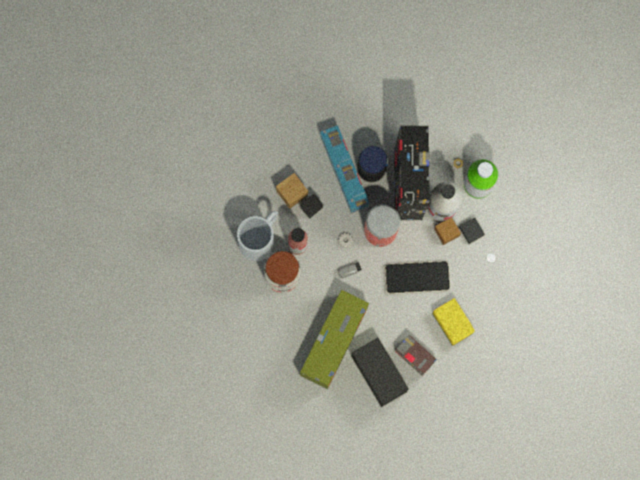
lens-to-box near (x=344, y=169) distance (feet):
13.2
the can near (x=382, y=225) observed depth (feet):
12.9
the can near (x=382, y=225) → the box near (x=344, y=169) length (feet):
0.6
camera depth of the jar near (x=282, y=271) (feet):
12.8
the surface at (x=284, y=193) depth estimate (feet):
13.1
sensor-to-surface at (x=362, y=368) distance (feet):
12.8
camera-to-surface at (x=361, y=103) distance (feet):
13.4
